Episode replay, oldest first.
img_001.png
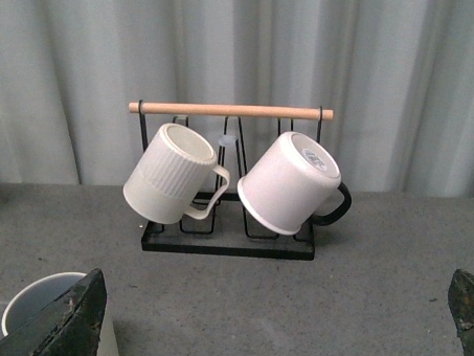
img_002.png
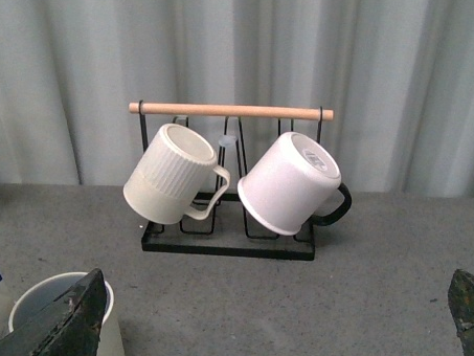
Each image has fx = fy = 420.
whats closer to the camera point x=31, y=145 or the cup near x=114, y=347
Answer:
cup near x=114, y=347
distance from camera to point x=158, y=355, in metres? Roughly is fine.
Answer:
0.41
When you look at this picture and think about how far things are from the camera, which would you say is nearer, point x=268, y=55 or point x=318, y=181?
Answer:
point x=318, y=181
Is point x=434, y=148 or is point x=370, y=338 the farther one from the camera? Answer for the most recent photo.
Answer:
point x=434, y=148
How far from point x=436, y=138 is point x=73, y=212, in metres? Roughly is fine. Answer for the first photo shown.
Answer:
0.58
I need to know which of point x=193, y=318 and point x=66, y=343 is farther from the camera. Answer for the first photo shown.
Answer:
point x=193, y=318
